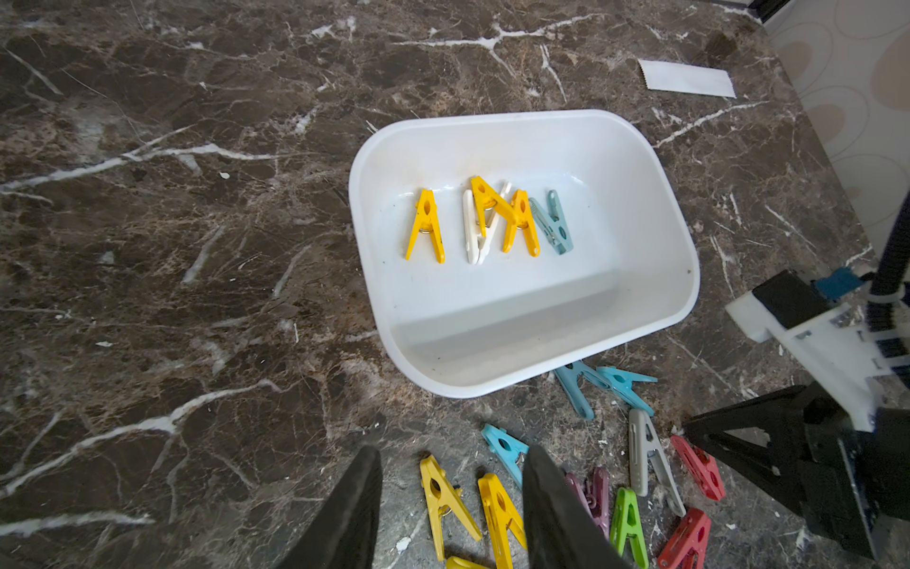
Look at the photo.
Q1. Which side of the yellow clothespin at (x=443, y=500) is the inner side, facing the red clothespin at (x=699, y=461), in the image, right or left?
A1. right

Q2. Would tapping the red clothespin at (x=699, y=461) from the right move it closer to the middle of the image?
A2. yes

